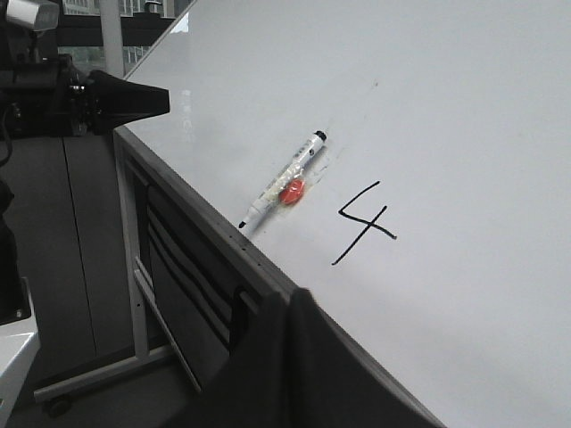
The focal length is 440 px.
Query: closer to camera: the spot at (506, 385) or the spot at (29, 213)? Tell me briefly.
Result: The spot at (506, 385) is in front.
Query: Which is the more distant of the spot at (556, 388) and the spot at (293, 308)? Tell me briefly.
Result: Looks like the spot at (556, 388).
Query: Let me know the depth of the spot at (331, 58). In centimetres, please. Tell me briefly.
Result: The depth is 54 cm.
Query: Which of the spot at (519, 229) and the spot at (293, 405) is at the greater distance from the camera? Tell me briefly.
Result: I'd go with the spot at (519, 229).
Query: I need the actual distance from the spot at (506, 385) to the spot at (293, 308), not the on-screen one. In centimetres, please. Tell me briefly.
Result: Estimated: 22 cm.
